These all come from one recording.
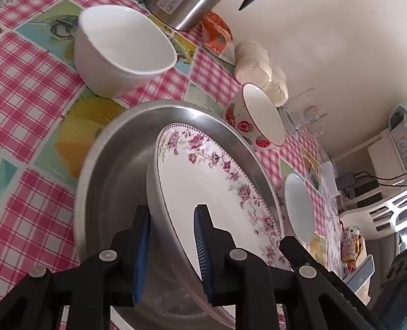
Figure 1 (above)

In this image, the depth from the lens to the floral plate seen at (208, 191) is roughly 234 millimetres.
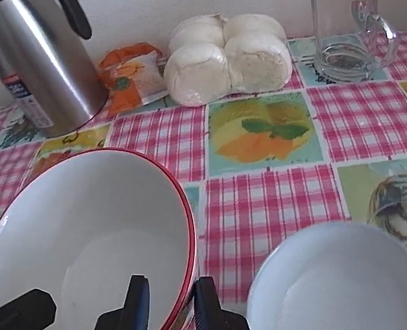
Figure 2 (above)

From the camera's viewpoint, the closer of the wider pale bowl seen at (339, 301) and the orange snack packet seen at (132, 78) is the wider pale bowl.
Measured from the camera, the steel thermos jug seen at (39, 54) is 356 millimetres away.
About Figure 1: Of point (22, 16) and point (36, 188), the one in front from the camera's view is point (36, 188).
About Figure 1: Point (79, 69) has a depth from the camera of 204 millimetres.
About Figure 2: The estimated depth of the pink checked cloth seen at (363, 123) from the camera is 314 millimetres.
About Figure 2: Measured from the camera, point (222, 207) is 291 millimetres away.
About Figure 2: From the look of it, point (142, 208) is 162 millimetres from the camera.
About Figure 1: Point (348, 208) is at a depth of 708 millimetres.
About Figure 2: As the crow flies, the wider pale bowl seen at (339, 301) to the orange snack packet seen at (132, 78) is 343 millimetres.
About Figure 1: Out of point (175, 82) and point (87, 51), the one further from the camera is point (175, 82).
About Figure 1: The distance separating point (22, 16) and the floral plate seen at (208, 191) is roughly 316 millimetres.
